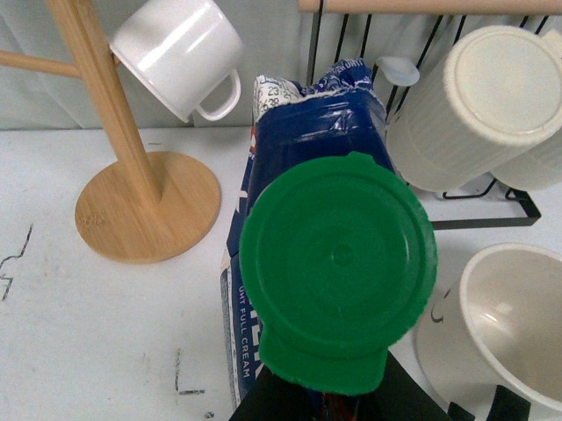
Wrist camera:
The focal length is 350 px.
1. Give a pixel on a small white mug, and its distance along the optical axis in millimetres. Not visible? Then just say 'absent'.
x=180, y=53, 210 millimeters
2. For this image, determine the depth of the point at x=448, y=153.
The range from the camera to the point at x=448, y=153 is 217 millimeters.
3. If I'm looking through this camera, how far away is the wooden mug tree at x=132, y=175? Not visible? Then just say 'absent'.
From the lens, the wooden mug tree at x=132, y=175 is about 276 millimeters away.
